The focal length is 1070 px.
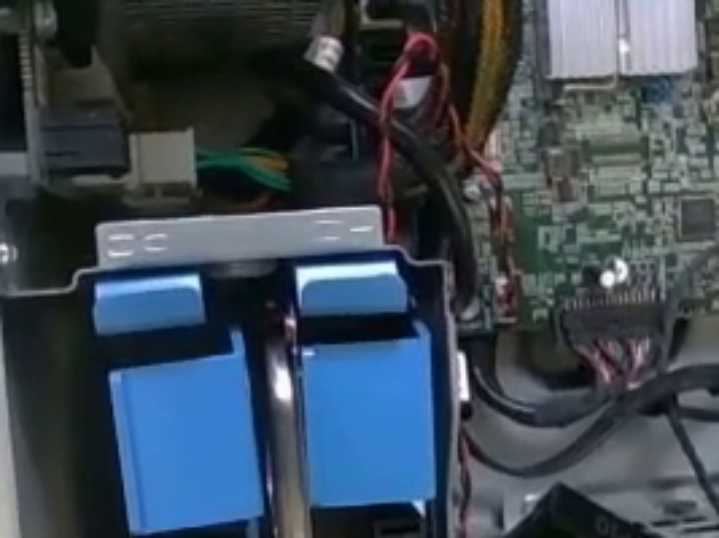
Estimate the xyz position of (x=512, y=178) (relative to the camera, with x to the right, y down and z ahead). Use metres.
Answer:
(0.044, -0.026, 0.310)

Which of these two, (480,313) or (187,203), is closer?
(187,203)

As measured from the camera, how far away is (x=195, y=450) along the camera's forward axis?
0.163m

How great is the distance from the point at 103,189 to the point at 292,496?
6.5cm

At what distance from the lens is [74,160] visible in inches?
6.98

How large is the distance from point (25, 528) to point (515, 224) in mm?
189

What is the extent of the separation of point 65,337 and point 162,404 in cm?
2.0

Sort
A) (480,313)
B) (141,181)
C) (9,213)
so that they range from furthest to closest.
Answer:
(480,313) → (141,181) → (9,213)

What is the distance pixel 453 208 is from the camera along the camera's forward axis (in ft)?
0.772

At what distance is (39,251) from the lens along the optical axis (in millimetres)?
166

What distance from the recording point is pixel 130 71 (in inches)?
10.96

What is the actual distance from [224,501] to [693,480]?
210mm

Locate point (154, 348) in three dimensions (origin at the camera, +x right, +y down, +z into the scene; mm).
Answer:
(-32, 12, 165)

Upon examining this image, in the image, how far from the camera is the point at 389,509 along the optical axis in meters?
0.172

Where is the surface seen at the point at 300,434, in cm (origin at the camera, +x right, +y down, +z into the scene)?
(-1.0, 2.7, 16.9)

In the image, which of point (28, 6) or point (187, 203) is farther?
point (187, 203)

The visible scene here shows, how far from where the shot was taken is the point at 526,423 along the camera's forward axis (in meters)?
0.310

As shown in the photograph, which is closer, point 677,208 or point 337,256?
point 337,256

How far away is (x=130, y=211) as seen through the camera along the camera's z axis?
0.210m

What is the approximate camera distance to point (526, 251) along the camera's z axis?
1.017 ft

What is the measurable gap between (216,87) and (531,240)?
0.099 metres

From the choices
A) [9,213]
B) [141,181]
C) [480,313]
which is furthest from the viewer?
[480,313]

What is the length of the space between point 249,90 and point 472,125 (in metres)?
0.077
